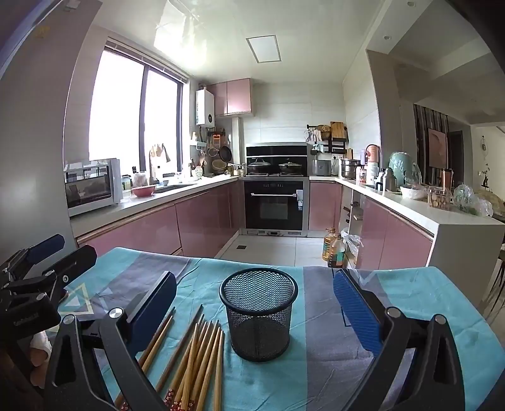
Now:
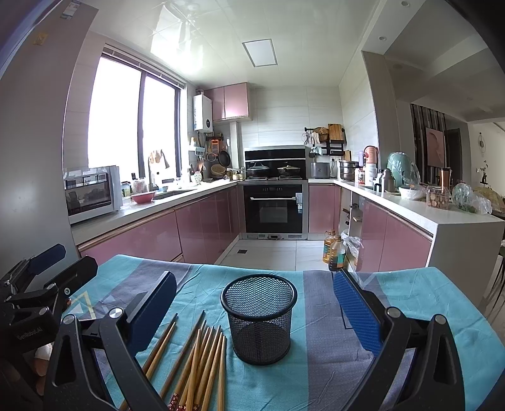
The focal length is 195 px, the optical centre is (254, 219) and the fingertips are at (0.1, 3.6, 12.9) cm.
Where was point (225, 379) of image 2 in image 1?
[223, 374]
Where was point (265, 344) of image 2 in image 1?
[264, 340]
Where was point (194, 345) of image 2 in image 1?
[192, 339]
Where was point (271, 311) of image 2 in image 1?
[270, 306]
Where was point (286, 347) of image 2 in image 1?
[285, 343]
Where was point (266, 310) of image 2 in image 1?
[265, 305]
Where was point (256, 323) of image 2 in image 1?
[255, 318]
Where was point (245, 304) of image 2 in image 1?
[244, 298]
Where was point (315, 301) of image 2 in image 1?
[315, 297]
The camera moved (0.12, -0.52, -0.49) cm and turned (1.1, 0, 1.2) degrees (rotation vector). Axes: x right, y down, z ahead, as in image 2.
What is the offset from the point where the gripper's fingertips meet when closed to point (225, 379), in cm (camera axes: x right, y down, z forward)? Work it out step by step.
In image 1: (223, 374)
Lens distortion: too large to triangulate
Depth by eye ≈ 17.9 cm
Right of the camera ≈ -3.5 cm
Down from the camera ≈ 19.9 cm
From the fingertips = (right, down, depth) − fingertips = (-3.5, 19.9, 17.9) − (0.1, 3.6, 12.9) = (-3.6, 16.3, 5.0) cm
Would closing now pinch that exact spot? no
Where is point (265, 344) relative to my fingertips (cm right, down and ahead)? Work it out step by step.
In image 1: (264, 340)
Lens distortion: too large to triangulate
Depth by eye ≈ 19.1 cm
Right of the camera ≈ 1.3 cm
Down from the camera ≈ 14.5 cm
From the fingertips = (right, down, depth) − fingertips = (1.3, 14.5, 19.1) − (0.1, 3.6, 12.9) = (1.2, 10.9, 6.2) cm
Would closing now pinch that exact spot? no
